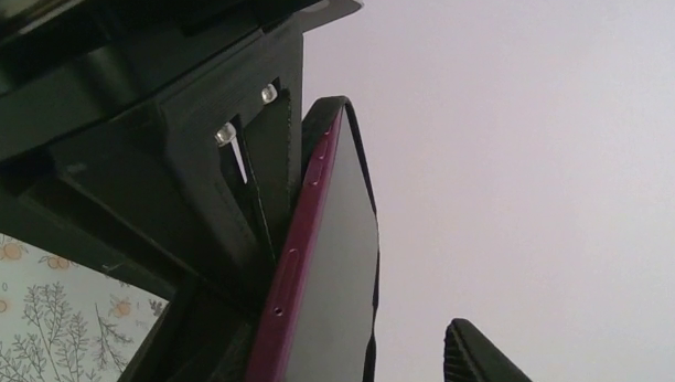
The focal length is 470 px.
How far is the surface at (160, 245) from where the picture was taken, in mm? 92
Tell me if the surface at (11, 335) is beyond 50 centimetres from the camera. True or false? false
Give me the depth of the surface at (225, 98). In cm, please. 8.8
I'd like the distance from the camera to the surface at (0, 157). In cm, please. 7.9
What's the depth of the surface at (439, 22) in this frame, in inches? 20.1
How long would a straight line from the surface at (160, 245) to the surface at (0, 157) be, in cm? 3.0
